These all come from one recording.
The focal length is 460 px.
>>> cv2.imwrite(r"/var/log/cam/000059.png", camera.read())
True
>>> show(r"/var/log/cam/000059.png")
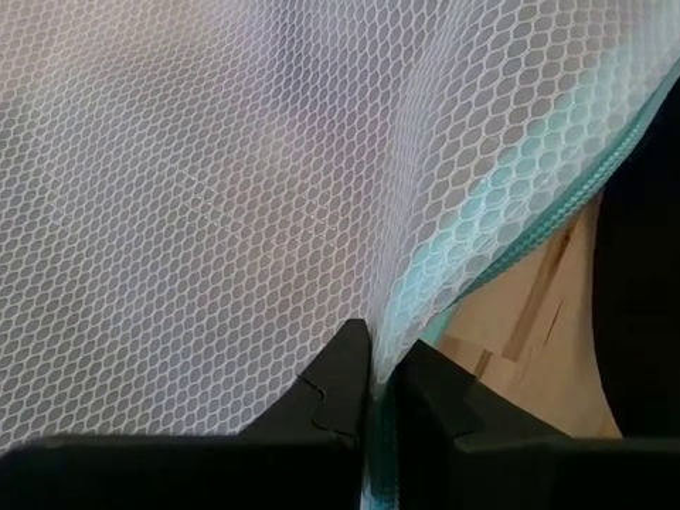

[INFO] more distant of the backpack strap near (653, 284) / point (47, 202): backpack strap near (653, 284)
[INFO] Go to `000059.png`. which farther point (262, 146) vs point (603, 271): point (603, 271)
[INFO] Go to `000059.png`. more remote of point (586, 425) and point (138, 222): point (586, 425)
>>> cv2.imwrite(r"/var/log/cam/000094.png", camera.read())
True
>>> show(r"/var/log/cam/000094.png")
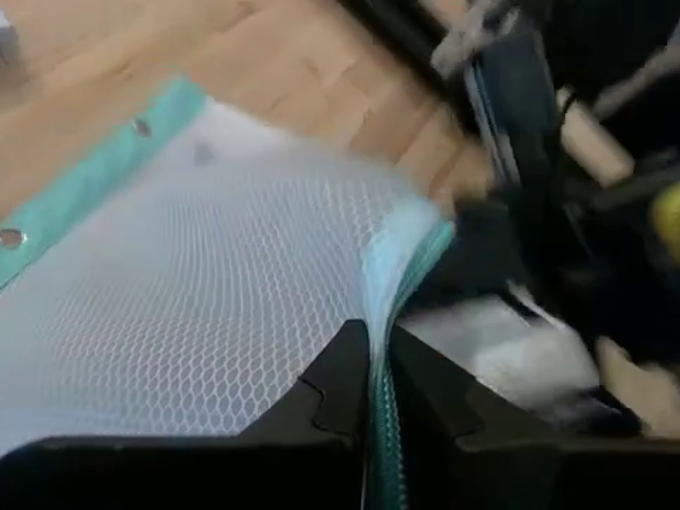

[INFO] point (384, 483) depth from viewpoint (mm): 82
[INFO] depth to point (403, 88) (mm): 445
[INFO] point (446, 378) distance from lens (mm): 74
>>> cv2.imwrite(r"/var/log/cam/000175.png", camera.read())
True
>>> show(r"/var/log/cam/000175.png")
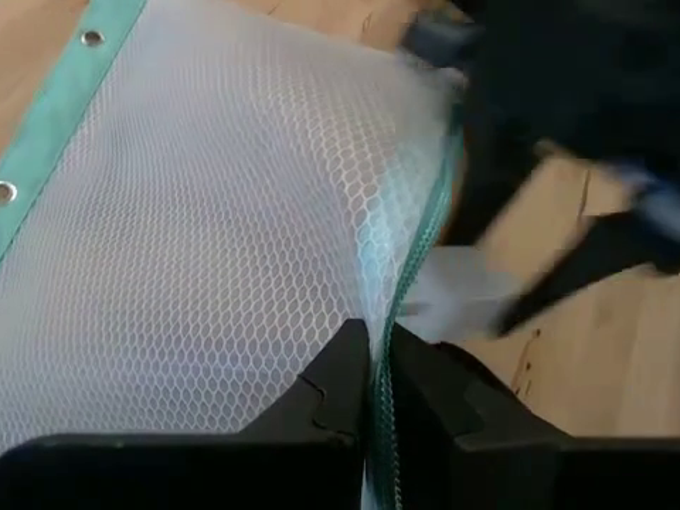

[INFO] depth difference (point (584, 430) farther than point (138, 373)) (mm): 129
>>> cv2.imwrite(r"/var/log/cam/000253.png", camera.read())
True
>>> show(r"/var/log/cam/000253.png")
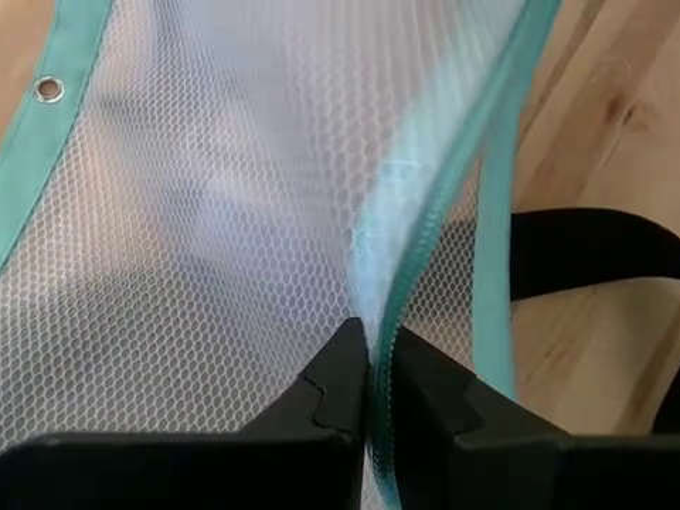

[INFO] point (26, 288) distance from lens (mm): 190
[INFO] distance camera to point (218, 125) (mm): 207
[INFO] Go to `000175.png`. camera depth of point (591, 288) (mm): 364
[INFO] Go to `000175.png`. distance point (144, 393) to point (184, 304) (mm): 40
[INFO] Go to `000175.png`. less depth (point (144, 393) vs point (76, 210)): point (144, 393)
